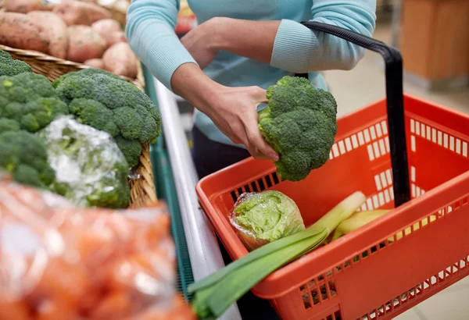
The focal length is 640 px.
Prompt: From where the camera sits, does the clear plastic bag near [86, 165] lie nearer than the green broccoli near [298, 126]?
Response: yes

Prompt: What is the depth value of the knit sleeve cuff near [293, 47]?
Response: About 108.6 centimeters.

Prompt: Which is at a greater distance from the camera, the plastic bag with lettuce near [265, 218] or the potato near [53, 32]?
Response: The potato is the farther one.

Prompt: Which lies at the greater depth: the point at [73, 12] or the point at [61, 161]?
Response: The point at [73, 12] sits farther back.

